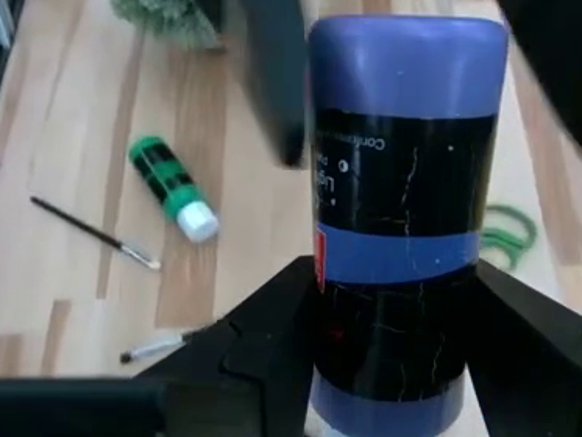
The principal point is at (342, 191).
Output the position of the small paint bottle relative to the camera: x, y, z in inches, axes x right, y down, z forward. -5.7, -0.6, 16.1
